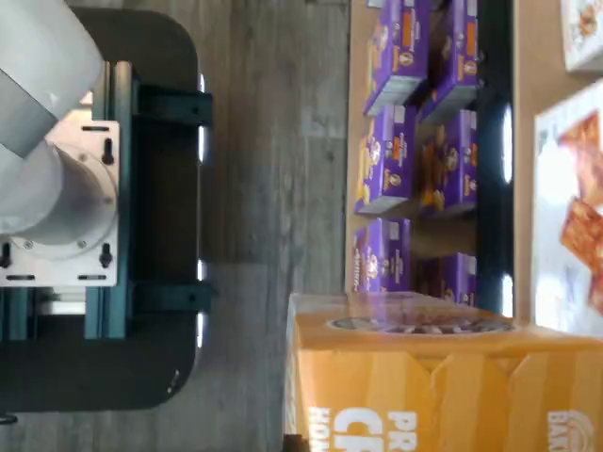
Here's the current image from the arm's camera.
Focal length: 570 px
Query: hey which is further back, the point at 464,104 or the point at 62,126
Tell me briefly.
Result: The point at 464,104.
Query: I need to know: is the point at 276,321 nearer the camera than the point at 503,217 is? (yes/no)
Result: no
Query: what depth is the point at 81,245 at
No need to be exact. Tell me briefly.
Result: Roughly 63 centimeters from the viewpoint.
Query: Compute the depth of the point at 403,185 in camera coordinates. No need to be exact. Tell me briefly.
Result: Estimated at 83 centimeters.
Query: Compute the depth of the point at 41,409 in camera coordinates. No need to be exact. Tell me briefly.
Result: Close to 69 centimeters.
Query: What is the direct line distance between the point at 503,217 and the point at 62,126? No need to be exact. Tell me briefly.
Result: Close to 50 centimeters.
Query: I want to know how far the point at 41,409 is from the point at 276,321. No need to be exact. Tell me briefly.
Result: roughly 46 centimeters
